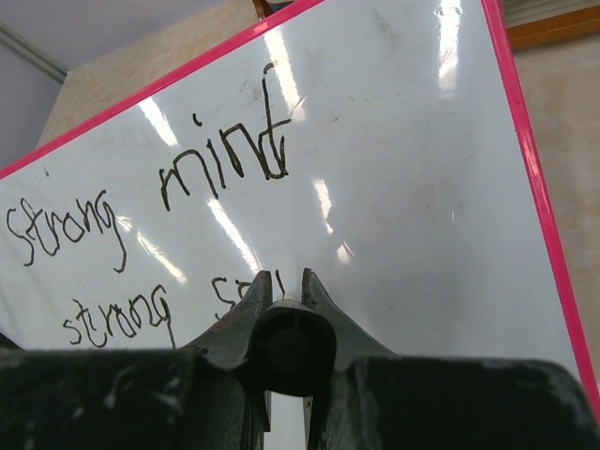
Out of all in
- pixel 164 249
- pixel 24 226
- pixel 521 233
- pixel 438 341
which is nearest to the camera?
pixel 521 233

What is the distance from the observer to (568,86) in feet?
0.98

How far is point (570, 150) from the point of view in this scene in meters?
0.28

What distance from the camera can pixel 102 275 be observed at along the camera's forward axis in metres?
0.26

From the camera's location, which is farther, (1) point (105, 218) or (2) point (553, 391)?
(1) point (105, 218)

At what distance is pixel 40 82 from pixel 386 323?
3.243ft

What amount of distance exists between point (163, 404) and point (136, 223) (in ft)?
0.72

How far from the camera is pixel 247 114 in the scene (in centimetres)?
19.2

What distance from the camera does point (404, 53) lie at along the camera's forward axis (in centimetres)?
16.3

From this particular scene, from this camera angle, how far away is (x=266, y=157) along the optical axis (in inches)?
7.67

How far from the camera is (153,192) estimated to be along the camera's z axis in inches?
8.82

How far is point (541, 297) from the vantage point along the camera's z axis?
16.3 cm

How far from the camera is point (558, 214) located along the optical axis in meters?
0.27

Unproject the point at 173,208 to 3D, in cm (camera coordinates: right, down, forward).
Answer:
(-7.6, -1.2, 22.3)

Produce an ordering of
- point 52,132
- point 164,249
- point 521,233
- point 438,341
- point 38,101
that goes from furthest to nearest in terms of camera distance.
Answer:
point 38,101
point 52,132
point 164,249
point 438,341
point 521,233

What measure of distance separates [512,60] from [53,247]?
0.30m

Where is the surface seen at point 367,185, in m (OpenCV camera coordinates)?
(0.034, -0.021, 0.182)

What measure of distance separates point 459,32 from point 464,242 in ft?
0.30

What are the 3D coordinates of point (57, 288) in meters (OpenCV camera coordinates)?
(-0.185, 0.046, 0.277)

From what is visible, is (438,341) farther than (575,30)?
No

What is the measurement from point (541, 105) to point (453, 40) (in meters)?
0.20

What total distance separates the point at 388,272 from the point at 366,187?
45 mm

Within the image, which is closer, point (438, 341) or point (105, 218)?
point (438, 341)
